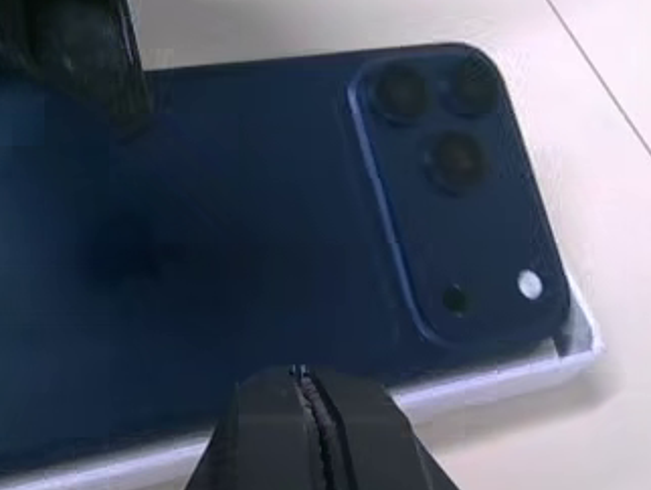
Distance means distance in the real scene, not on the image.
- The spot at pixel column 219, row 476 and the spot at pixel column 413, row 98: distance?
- ~14.8 centimetres.
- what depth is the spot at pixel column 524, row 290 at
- ~20.0 centimetres.
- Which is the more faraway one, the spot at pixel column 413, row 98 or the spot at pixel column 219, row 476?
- The spot at pixel column 413, row 98.
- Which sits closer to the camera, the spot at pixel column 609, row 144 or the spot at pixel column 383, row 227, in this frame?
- The spot at pixel column 383, row 227.
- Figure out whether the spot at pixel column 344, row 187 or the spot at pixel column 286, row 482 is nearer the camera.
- The spot at pixel column 286, row 482.
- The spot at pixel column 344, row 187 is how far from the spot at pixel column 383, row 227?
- ~1.3 centimetres.
